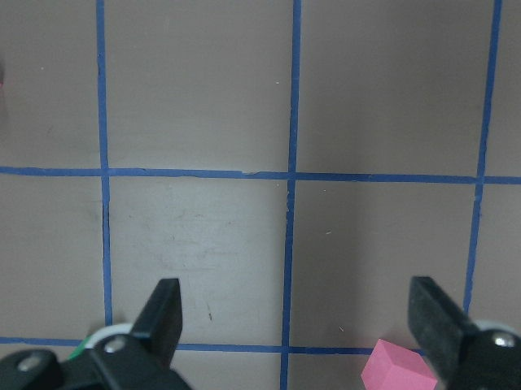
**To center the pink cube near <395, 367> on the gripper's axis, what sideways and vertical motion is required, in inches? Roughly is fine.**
right 5 in, down 9 in

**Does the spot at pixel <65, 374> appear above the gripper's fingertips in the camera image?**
no

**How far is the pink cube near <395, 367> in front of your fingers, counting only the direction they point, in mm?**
252 mm

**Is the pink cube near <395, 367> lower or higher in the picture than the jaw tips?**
lower

